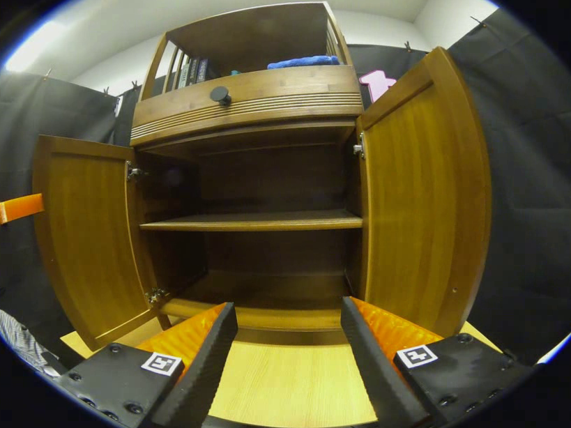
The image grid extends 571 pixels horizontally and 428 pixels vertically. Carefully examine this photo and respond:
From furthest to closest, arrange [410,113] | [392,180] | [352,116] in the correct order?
1. [352,116]
2. [392,180]
3. [410,113]

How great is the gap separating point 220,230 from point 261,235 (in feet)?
1.33

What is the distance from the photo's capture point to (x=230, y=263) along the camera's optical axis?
882mm

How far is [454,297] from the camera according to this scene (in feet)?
0.45

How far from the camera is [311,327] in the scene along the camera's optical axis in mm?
470

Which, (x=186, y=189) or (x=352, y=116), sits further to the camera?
(x=186, y=189)

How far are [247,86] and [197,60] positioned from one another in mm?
461

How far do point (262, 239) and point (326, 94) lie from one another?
0.63m

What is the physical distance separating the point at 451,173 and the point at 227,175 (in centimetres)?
76.7

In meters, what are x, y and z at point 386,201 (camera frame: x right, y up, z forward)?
(0.153, 0.021, 0.311)

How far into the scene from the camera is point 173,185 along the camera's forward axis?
2.151ft

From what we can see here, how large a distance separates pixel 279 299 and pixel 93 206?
1.898 feet

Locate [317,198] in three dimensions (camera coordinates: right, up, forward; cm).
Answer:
(11.9, 6.5, 81.2)

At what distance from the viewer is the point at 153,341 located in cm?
8.4

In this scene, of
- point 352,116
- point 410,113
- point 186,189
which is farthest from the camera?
point 186,189

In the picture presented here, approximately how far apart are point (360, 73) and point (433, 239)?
43.11 inches

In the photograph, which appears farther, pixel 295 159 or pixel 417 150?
pixel 295 159

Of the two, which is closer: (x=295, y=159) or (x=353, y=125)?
(x=353, y=125)

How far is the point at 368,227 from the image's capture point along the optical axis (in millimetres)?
390

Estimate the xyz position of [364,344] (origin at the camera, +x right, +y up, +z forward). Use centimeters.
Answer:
(4.0, -7.4, 8.8)

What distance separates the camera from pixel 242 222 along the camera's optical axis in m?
0.48

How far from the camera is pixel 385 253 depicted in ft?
1.04

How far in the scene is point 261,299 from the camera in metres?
0.64
